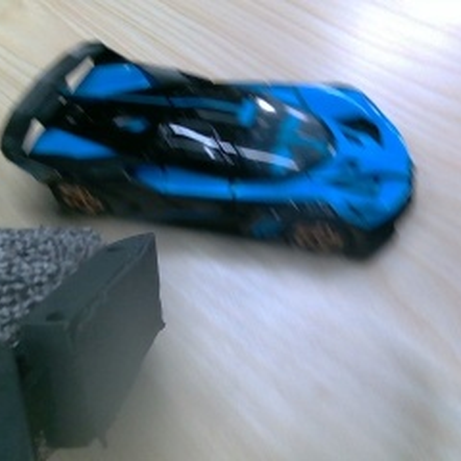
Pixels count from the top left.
The true width of the car near (267, 160) is 56 millimeters.
The estimated length of the car near (267, 160) is 150 millimeters.
Seen from the camera, the car near (267, 160) lies at a depth of 147 millimeters.
